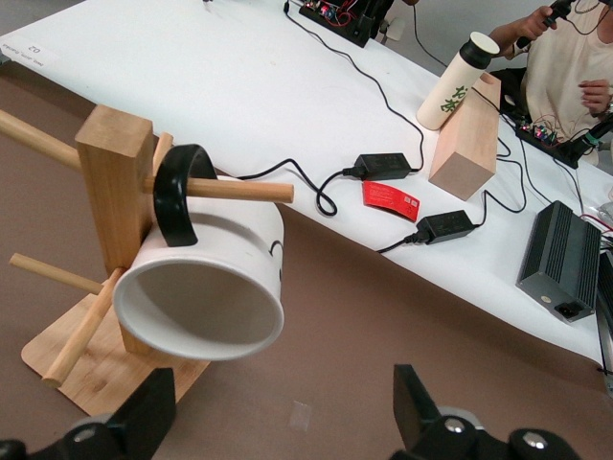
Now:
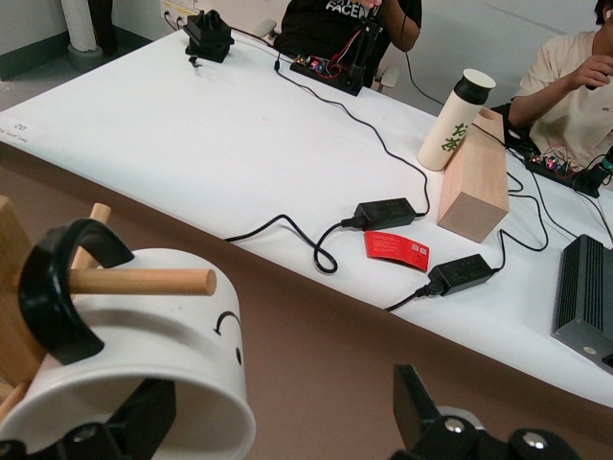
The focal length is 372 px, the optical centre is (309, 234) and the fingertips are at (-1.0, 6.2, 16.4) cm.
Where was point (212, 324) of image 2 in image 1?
[269, 245]
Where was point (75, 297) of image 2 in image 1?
[188, 199]
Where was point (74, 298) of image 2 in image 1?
[187, 199]
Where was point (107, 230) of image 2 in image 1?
[207, 154]
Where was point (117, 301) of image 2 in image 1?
[210, 207]
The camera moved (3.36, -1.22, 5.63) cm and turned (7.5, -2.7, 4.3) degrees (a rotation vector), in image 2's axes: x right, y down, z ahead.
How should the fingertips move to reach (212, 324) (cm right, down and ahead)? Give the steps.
In image 1: (269, 245)
Lens distortion: small
With the camera's turn undone = (269, 245) rotated by (-7.5, 2.7, -4.3) degrees = (289, 296)
Disparity in x = 289 − 212 = 77 px
Pixels from centre = 289 − 309 = -20 px
Depth = (focal length × move right − pixels from centre × move ahead) ÷ disparity = (372 × 3.36 − (-20) × 5.63) ÷ 77 = (1249.92 − (-112.6)) ÷ 77 = 1362.52 ÷ 77 = 17.7 cm
Right of the camera = (x − centre x) × depth ÷ focal length = (212 − 309) × 17.7 ÷ 372 = -4.6 cm
Down from the camera = (y − centre y) × depth ÷ focal length = (324 − 234) × 17.7 ÷ 372 = 4.3 cm
From the fingertips = (right, down, depth) − fingertips = (-4.6, 4.3, 17.7) − (-1.0, 6.2, 16.4) = (-3.6, -1.9, 1.3) cm
If I closed now, would that point be between the fingertips? no
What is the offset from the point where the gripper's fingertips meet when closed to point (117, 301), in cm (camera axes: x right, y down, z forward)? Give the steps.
In image 1: (210, 207)
Lens distortion: small
With the camera's turn undone = (210, 207) rotated by (-7.5, 2.7, -4.3) degrees = (229, 263)
Disparity in x = 229 − 117 = 112 px
Pixels from centre = 229 − 309 = -80 px
Depth = (focal length × move right − pixels from centre × move ahead) ÷ disparity = (372 × 3.36 − (-80) × 5.63) ÷ 112 = (1249.92 − (-450.4)) ÷ 112 = 1700.32 ÷ 112 = 15.2 cm
Right of the camera = (x − centre x) × depth ÷ focal length = (117 − 309) × 15.2 ÷ 372 = -7.8 cm
Down from the camera = (y − centre y) × depth ÷ focal length = (301 − 234) × 15.2 ÷ 372 = 2.7 cm
From the fingertips = (right, down, depth) − fingertips = (-7.8, 2.7, 15.2) − (-1.0, 6.2, 16.4) = (-6.8, -3.5, -1.2) cm
If I closed now, would that point be between the fingertips? no
